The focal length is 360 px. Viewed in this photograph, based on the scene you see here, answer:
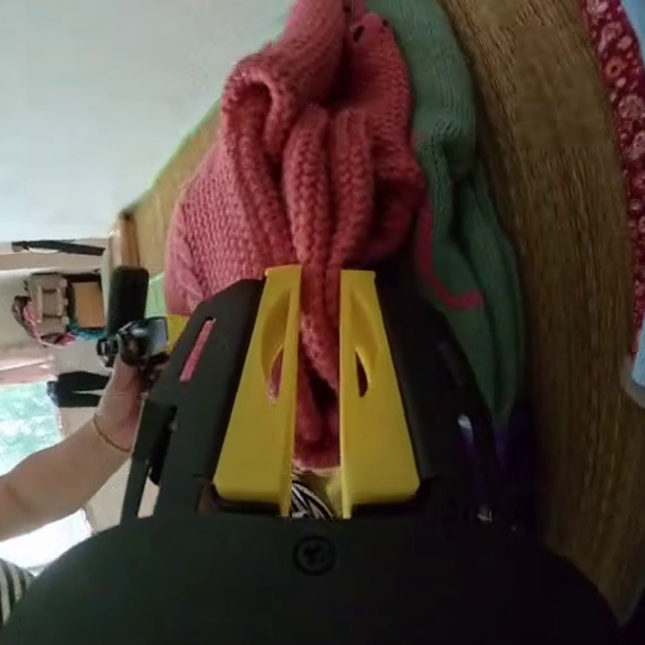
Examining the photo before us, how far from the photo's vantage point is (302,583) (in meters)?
0.046

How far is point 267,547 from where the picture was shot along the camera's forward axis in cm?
5.0

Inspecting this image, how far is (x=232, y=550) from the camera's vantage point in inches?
1.94

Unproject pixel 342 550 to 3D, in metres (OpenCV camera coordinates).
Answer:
(0.003, 0.035, 0.050)

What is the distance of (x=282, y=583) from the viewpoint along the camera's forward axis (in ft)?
0.151

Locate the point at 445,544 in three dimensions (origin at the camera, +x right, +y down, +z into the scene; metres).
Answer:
(0.019, 0.036, 0.050)

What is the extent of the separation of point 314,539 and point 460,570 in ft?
0.077

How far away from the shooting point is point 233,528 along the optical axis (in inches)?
2.04

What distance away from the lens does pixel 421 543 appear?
0.165ft

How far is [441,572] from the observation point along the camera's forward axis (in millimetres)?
47

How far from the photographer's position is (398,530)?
0.171 ft

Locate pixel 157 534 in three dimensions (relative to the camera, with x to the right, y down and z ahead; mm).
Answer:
(-26, 35, 50)

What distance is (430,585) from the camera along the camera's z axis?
0.046 metres
